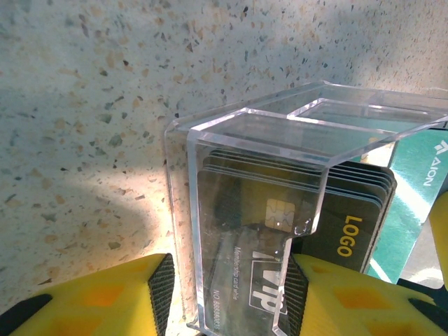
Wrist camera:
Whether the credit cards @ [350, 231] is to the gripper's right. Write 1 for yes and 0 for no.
1
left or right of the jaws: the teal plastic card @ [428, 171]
Right
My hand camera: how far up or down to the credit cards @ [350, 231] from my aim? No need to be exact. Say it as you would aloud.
Two centimetres up
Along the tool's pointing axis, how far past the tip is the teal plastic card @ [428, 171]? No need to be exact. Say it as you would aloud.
Two centimetres
